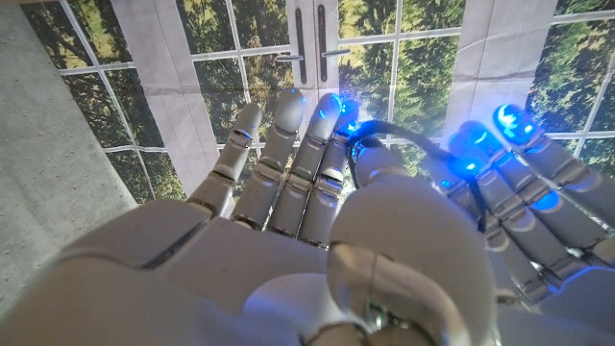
(1) How far from the camera would you say point column 165, row 101 is in cm? Answer in JSON.
Solution: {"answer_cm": 53.4}
(2) hey which is further back, point column 512, row 187 or point column 482, row 97
Answer in JSON.
Solution: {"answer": "point column 482, row 97"}
(3) Looking at this photo, would you say point column 148, row 165 is nearer to the camera than point column 201, row 40? Answer in JSON.
Solution: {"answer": false}
